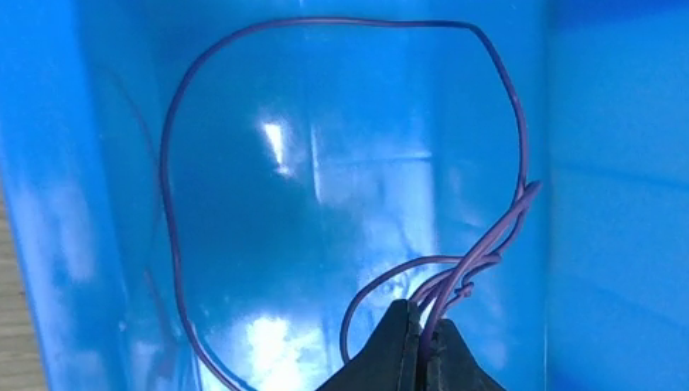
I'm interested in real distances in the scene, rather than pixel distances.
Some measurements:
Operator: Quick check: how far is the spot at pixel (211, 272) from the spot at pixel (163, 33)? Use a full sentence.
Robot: The vector from the spot at pixel (211, 272) to the spot at pixel (163, 33) has a length of 0.069m.
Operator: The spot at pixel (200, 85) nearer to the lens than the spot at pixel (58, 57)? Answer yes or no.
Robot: no
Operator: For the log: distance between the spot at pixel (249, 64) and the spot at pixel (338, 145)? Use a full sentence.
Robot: The spot at pixel (249, 64) and the spot at pixel (338, 145) sit about 0.035m from each other.
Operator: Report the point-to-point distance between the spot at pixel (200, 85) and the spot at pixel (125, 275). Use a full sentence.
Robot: The 3D distance between the spot at pixel (200, 85) and the spot at pixel (125, 275) comes to 0.106m.
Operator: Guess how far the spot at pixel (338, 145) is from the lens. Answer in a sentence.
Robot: The distance between the camera and the spot at pixel (338, 145) comes out to 0.196m.
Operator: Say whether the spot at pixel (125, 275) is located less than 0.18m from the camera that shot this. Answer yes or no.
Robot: yes
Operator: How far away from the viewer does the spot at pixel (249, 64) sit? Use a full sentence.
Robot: In camera coordinates, the spot at pixel (249, 64) has a depth of 0.186m.
